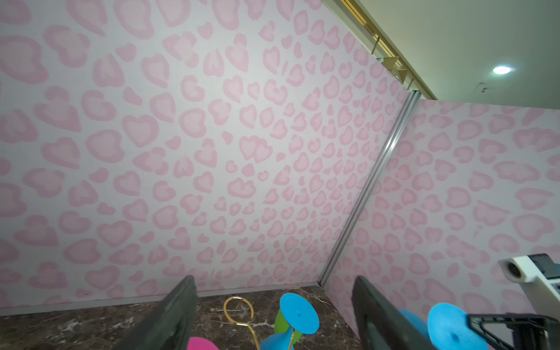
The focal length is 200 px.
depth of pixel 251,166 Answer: About 63.6 centimetres.
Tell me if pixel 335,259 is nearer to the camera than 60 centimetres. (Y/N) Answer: N.
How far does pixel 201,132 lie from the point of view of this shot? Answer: About 53.2 centimetres.
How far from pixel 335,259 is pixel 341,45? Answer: About 87.5 centimetres.
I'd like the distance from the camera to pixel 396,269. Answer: About 78.9 centimetres.
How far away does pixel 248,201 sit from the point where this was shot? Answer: About 67.1 centimetres.
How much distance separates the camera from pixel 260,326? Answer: About 64.8 centimetres.
